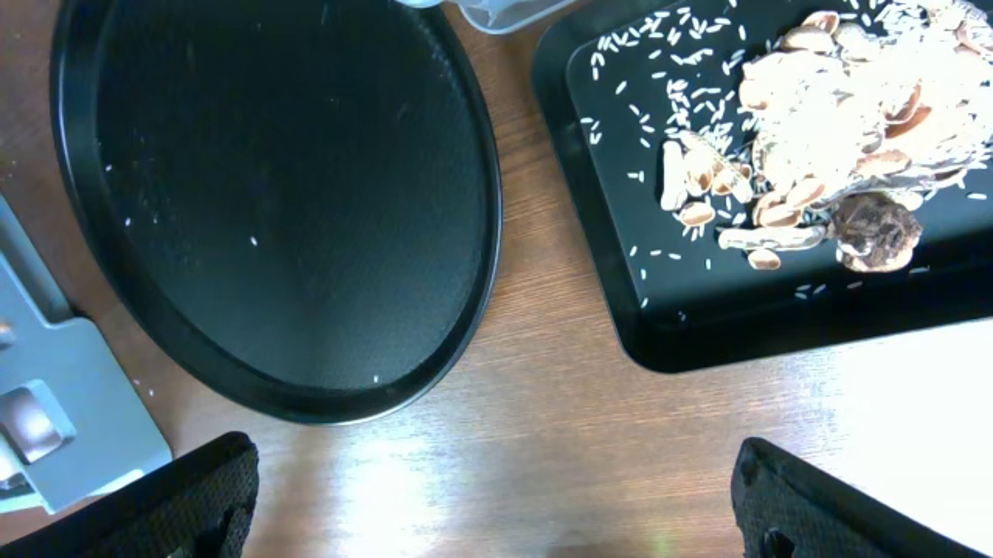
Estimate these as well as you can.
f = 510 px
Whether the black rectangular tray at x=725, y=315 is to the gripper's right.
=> yes
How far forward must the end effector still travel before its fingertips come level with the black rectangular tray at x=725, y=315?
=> 181 millimeters
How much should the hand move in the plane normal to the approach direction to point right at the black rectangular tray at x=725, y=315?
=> 132 millimeters to the right; 67 millimeters down
